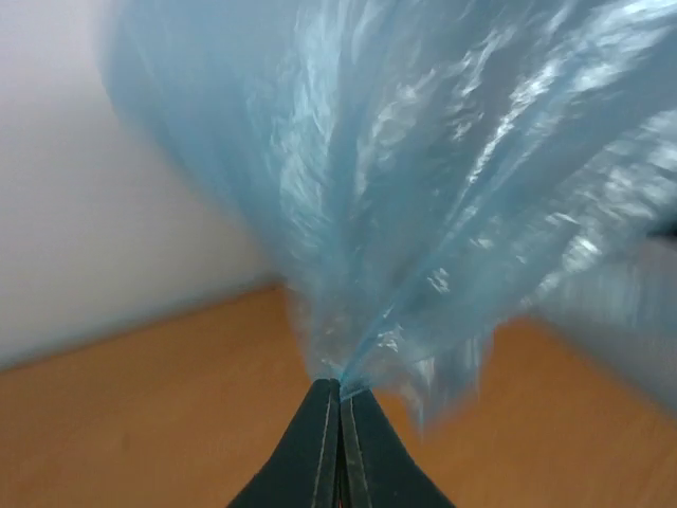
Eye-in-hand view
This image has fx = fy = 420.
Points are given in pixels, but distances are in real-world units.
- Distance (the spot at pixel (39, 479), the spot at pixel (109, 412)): 10cm
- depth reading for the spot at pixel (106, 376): 58cm
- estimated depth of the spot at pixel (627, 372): 70cm
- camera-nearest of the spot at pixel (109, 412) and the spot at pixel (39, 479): the spot at pixel (39, 479)
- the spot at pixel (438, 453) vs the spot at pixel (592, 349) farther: the spot at pixel (592, 349)
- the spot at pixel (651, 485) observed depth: 52cm
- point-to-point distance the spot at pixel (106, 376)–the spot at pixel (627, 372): 84cm
